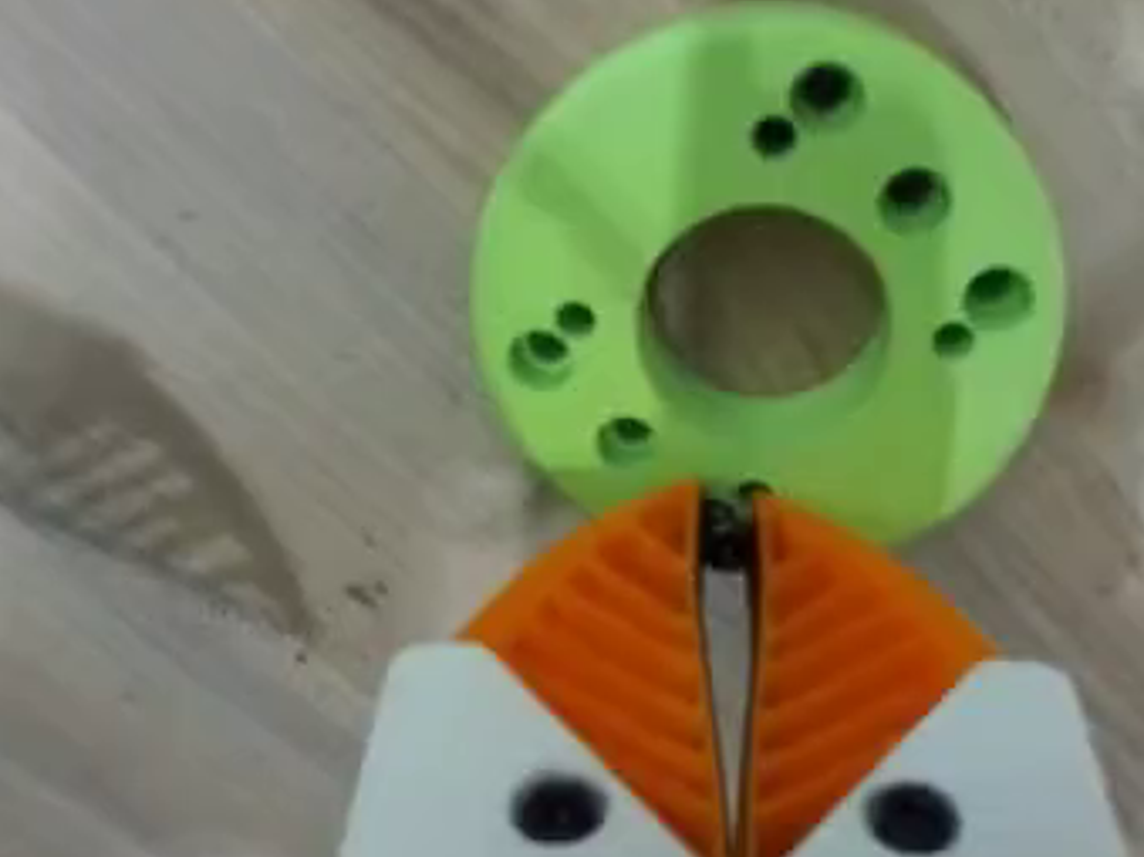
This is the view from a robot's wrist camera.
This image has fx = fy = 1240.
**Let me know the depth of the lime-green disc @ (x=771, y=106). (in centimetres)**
It's 19.0 centimetres away.

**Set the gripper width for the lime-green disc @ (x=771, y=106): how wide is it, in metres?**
Around 0.094 metres across.

